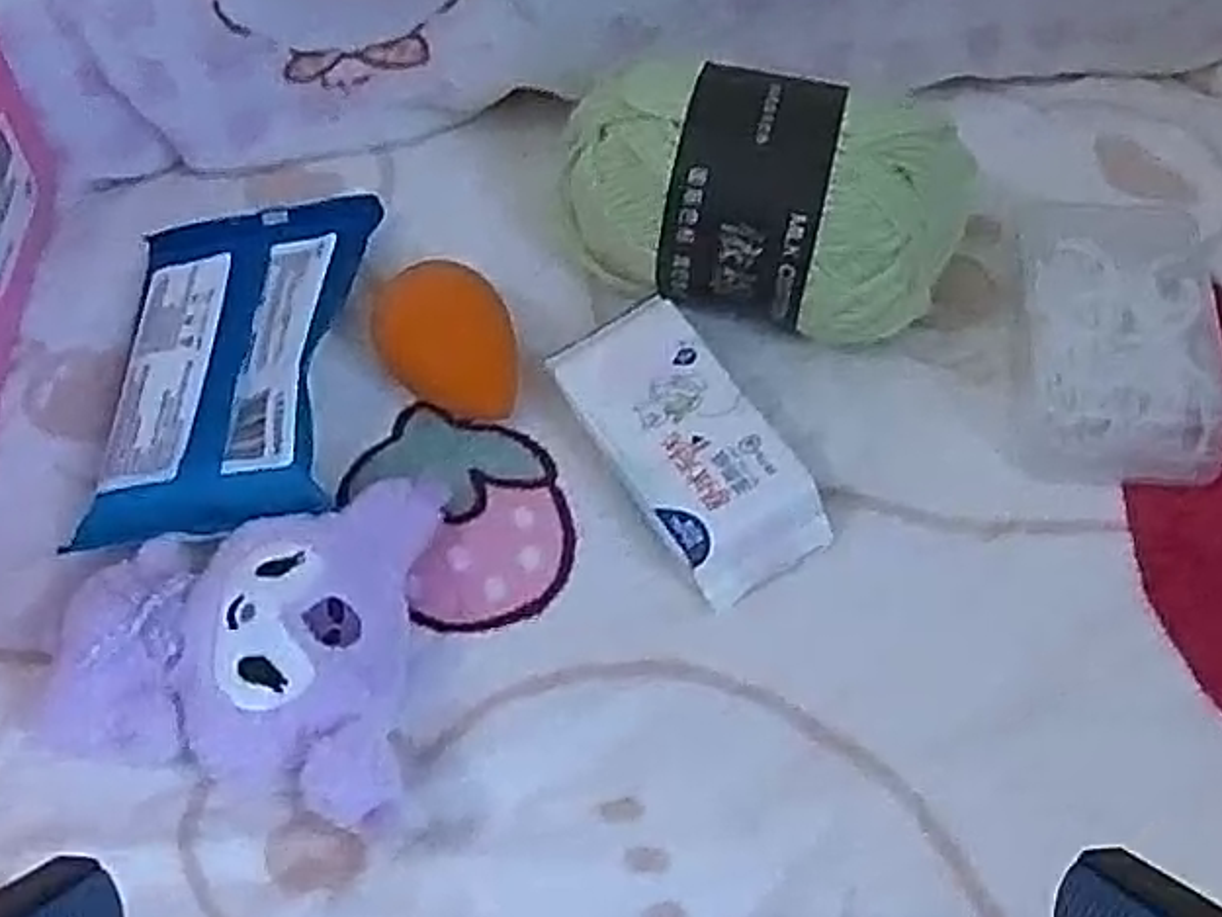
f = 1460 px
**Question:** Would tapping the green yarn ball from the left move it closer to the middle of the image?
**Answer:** No

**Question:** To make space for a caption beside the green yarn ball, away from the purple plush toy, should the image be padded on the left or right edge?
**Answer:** Right

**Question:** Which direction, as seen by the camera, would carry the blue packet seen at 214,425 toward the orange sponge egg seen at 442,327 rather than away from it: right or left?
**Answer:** Right

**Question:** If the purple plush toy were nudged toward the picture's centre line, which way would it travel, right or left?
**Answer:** Right

